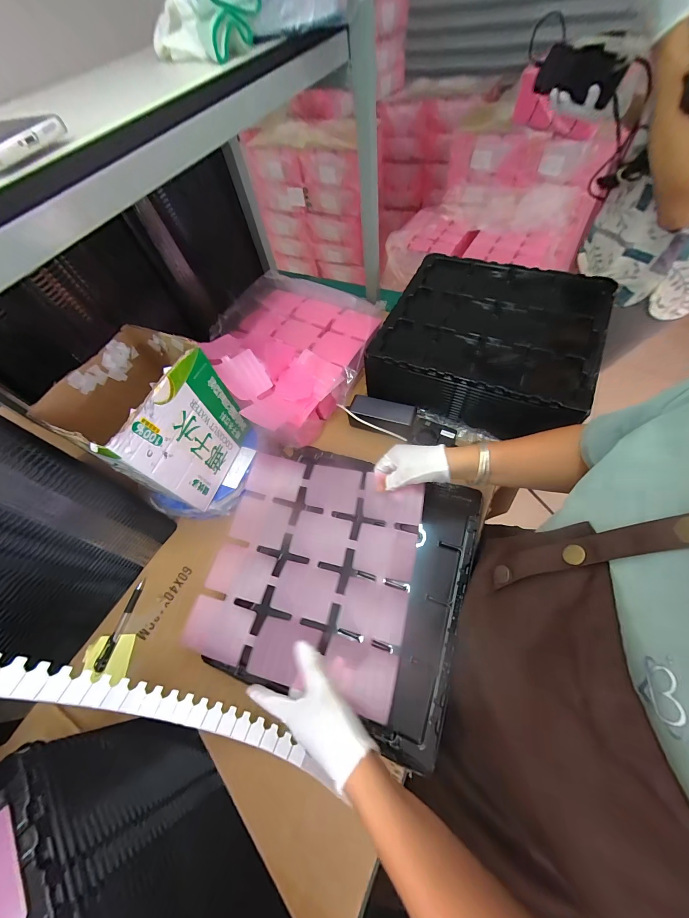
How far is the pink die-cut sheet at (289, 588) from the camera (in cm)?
47.5
